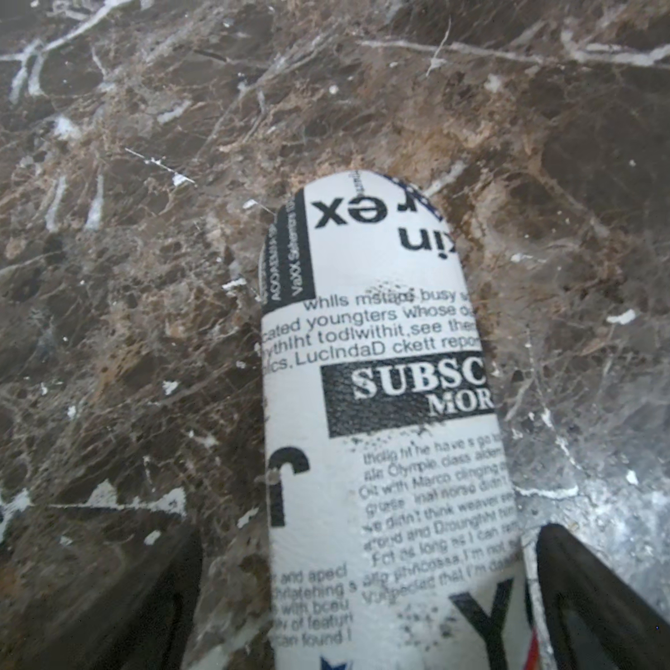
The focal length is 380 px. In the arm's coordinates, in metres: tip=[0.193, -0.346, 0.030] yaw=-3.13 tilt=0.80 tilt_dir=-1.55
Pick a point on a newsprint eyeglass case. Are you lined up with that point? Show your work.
Newsprint eyeglass case: pixel (375, 377)
Where the gripper would land, going straight down: (367, 546)
Offset right in the image ≈ 0.002 m
Offset up in the image ≈ 0.037 m
Image right, in the arm's axes = (cos(yaw), sin(yaw)) = (cos(-3.13), sin(-3.13)) = (-1.000, -0.012)
Image up, in the arm's axes = (-sin(yaw), cos(yaw)) = (0.012, -1.000)
Move = offset right × image right + offset up × image up = 0.002 × (-1.000, -0.012) + 0.037 × (0.012, -1.000) = (-0.002, -0.037) m
Goal = tip + move = (0.193, -0.346) + (-0.002, -0.037) = (0.191, -0.383) m
Length of the move = √((-0.002)² + (-0.037)²) = 0.037 m
Lined up (within 0.02 m)? 0.037 ≥ 0.02, so no
